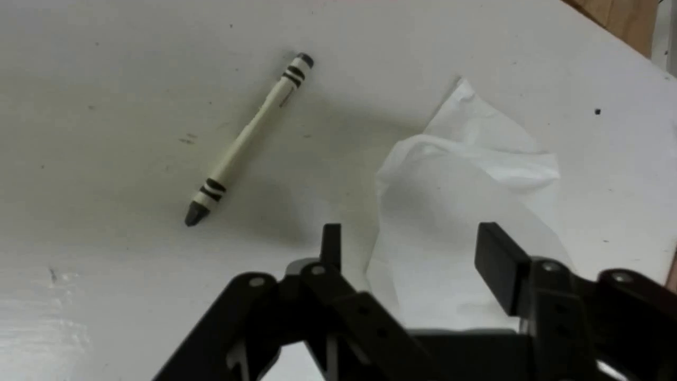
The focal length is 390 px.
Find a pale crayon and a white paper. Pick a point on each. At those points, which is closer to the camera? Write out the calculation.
Pale crayon: at (247, 137), depth ≈ 16.5 cm
White paper: at (444, 211), depth ≈ 21.5 cm
Comparison: 16.5 < 21.5
Closer: pale crayon
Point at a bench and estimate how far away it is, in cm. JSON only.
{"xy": [106, 174], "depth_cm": 14.5}
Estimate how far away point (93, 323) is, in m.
0.14
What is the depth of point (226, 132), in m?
0.16
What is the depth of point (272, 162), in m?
0.17
